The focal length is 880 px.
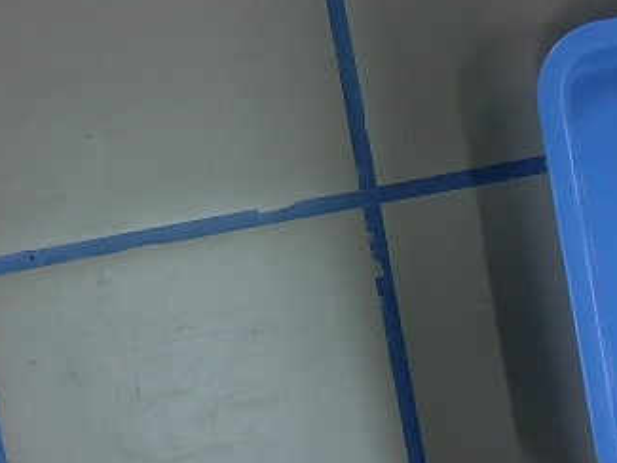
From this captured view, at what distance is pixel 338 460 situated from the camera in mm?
511

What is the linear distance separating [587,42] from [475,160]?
0.09 meters

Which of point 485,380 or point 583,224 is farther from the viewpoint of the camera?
point 485,380

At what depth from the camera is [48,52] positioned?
48.3 cm

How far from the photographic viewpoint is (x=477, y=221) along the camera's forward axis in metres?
0.50

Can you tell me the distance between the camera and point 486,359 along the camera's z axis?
1.657ft

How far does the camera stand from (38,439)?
0.51 meters

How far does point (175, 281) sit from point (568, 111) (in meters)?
0.24

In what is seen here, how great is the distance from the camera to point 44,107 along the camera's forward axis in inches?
19.14

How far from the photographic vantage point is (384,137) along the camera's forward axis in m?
0.49

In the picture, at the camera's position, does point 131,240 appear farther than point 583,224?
Yes

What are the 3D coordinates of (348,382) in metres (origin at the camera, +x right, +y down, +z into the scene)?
(0.023, 0.086, 0.506)

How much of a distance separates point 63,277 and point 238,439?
0.14 m

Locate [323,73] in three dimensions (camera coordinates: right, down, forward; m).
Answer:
(0.008, -0.088, 0.485)

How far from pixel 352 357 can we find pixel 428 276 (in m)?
0.06

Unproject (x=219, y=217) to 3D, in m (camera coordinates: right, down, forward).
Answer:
(-0.050, -0.008, 0.494)

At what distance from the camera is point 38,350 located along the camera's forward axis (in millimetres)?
502

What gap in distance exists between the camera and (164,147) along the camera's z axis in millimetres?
489

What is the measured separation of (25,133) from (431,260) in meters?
0.24

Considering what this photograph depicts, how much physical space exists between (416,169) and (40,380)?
245mm
